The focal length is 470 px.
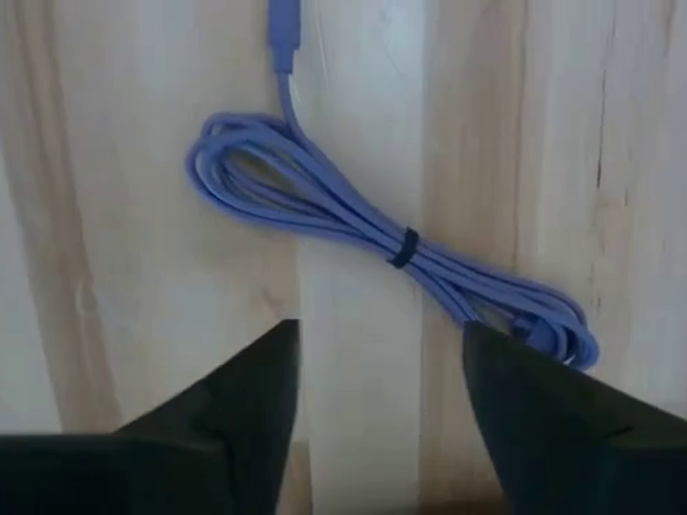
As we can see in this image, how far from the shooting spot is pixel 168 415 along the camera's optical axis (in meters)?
0.064

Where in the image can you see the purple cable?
[381,236]

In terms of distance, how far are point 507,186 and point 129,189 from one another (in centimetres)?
12.2

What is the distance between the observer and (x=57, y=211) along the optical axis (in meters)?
0.139

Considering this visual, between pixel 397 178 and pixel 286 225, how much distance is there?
0.040 m

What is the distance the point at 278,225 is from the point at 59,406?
0.315 feet

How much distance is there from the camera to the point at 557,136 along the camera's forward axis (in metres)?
0.159

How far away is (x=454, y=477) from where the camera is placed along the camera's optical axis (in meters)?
0.185

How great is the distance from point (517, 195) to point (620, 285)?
0.057 m

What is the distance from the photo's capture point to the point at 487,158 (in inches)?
6.18

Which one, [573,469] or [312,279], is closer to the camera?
[573,469]

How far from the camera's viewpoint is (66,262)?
143mm

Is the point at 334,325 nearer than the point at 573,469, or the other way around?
the point at 573,469

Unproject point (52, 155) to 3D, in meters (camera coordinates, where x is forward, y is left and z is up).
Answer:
(0.136, 0.085, 0.030)

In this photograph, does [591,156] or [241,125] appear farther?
[591,156]

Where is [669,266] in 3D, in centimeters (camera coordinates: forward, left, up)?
(17.8, -12.4, -0.4)

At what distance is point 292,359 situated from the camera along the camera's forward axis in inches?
3.69

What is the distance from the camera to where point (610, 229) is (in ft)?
0.560
